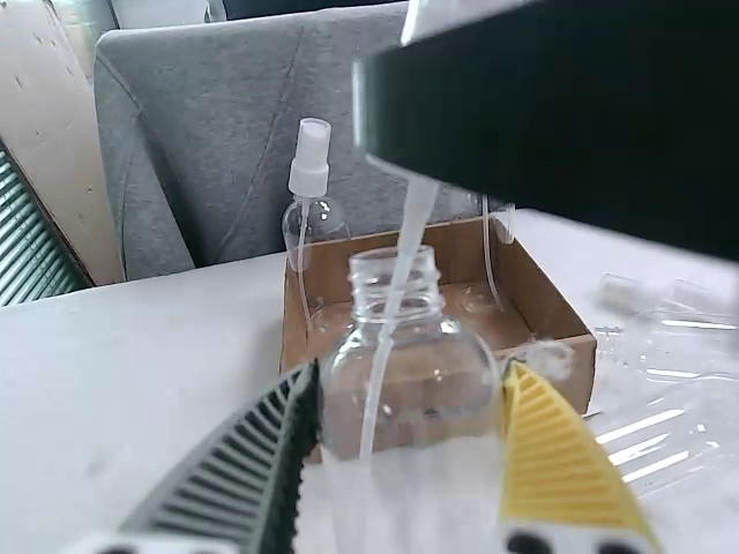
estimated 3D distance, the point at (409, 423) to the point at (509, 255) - 28.4 centimeters
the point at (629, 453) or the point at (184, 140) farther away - the point at (184, 140)
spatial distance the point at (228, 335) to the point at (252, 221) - 13.0 centimeters
